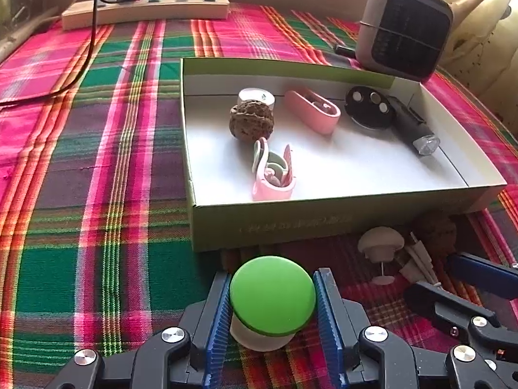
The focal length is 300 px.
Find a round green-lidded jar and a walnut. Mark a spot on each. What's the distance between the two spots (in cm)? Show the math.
Round green-lidded jar: pixel (271, 290), depth ≈ 10.0 cm
Walnut: pixel (252, 121), depth ≈ 18.0 cm
Difference across the image ≈ 8.1 cm
Depth difference = 18.0 - 10.0 = 8.0 cm
Distance = sqrt(difference across the image^2 + depth difference^2) = sqrt(8.1^2 + 8.0^2) = 11.4 cm
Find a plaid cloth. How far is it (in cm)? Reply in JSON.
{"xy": [44, 238], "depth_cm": 12.7}
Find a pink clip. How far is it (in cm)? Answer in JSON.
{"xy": [316, 111], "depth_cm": 21.6}
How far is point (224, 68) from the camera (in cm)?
21.5
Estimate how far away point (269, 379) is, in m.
0.113
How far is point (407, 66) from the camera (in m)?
0.327
